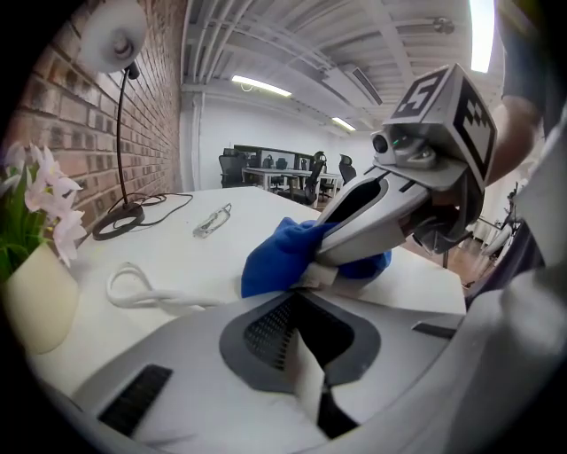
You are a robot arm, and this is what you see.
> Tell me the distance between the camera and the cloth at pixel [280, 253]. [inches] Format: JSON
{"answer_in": 4.2}
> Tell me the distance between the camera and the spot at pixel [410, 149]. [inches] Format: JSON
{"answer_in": 2.9}
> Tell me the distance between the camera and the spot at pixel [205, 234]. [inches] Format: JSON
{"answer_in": 8.2}
